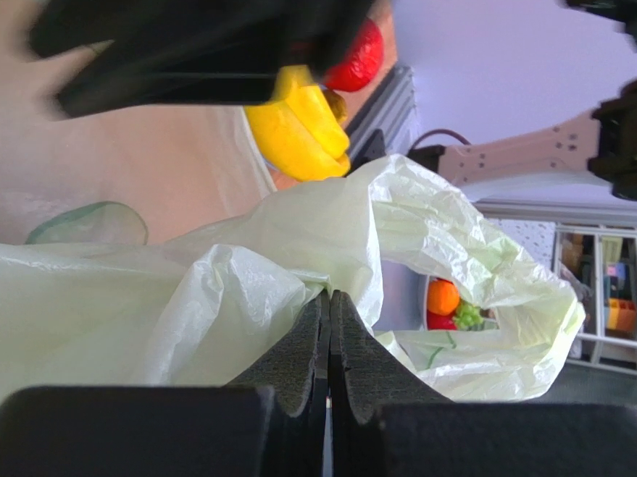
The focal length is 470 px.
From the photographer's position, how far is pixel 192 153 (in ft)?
1.21

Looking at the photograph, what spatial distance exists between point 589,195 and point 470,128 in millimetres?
252

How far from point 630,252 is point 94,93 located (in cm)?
512.6

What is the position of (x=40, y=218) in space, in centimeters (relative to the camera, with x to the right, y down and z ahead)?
(-15.3, -1.1, 26.3)

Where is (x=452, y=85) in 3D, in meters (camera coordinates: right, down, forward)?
(0.246, -0.282, 0.857)

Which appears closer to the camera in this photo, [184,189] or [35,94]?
[35,94]

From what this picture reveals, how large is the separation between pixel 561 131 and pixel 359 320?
0.40m

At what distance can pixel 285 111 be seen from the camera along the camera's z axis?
0.37m

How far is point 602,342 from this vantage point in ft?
13.24

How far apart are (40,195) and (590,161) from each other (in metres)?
0.41

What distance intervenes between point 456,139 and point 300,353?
32.97 inches

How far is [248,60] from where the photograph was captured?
16.2 cm

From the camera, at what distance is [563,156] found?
425 millimetres

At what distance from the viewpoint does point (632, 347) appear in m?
3.98

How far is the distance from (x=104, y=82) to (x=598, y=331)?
4738 millimetres

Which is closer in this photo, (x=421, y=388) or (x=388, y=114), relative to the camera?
(x=421, y=388)

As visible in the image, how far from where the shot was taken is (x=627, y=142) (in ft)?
1.21

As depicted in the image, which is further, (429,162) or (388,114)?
(388,114)

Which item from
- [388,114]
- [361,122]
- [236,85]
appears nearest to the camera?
[236,85]

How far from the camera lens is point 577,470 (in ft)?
0.10

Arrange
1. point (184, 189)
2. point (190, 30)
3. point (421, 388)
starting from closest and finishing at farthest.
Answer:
point (421, 388) → point (190, 30) → point (184, 189)

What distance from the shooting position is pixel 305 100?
0.37 m

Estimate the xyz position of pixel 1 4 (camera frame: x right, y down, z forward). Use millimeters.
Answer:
(-157, -116, 236)
